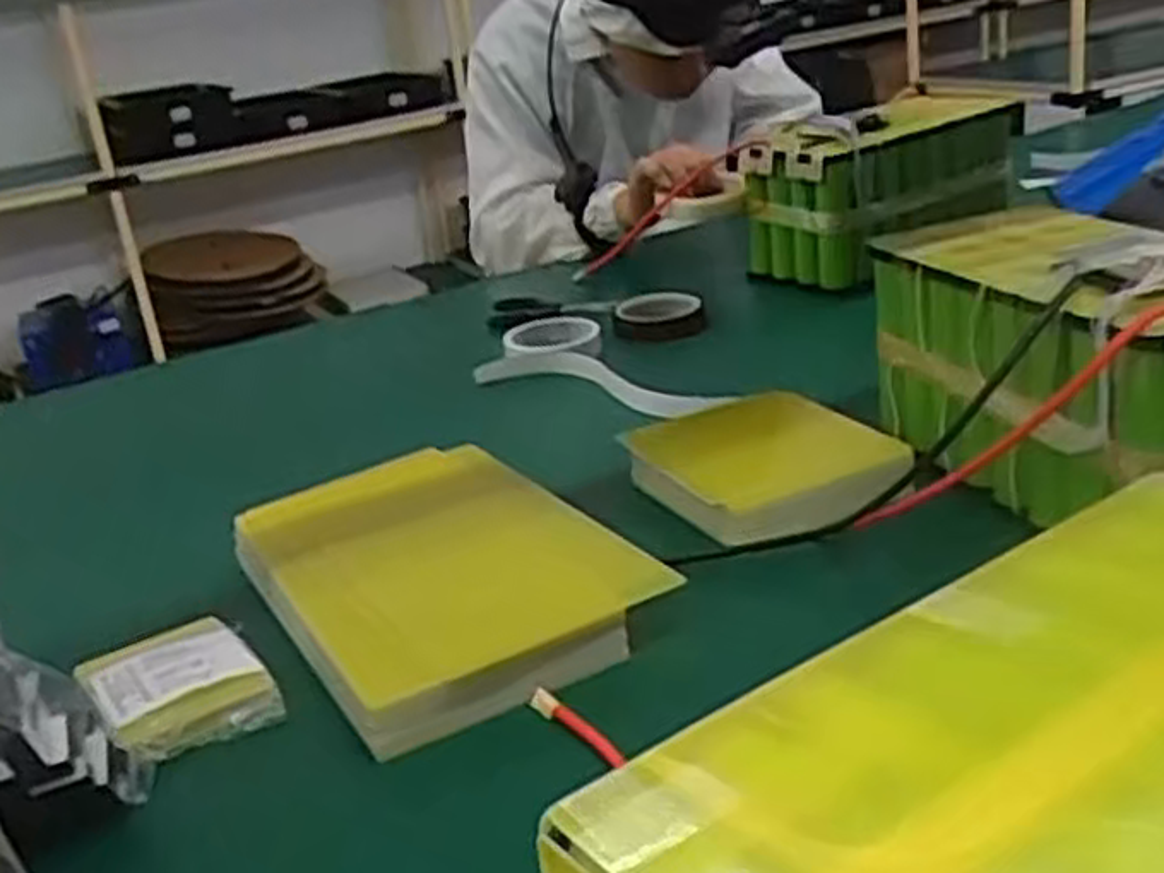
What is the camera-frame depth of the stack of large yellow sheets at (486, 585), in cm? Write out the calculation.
Opposite edges: (344, 715), (682, 576)
True size across the view ≈ 21.8 cm
Size in pixels = √((682 − 344)² + (715 − 576)²) = 365 px
Focal length ≈ 1180 px
Depth = focal length × true size ÷ size in pixels = 1180 × 21.8 ÷ 365 = 70.5 cm
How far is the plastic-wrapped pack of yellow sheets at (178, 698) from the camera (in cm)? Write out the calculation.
Opposite edges: (103, 719), (261, 661)
True size across the view ≈ 9.0 cm
Size in pixels = √((261 − 103)² + (719 − 661)²) = 168 px
Depth = focal length × true size ÷ size in pixels = 1180 × 9.0 ÷ 168 = 63.2 cm
